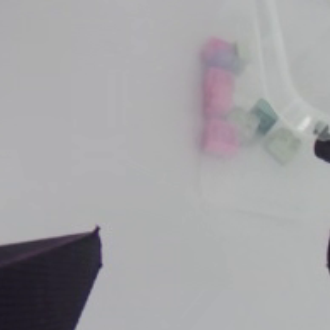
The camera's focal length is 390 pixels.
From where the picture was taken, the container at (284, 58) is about 25.0 cm away.
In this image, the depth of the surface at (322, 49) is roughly 48.0 cm.
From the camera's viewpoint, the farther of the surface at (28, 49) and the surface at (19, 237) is the surface at (28, 49).
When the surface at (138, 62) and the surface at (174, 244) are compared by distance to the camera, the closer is the surface at (174, 244).
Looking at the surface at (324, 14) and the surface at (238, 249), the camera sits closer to the surface at (238, 249).
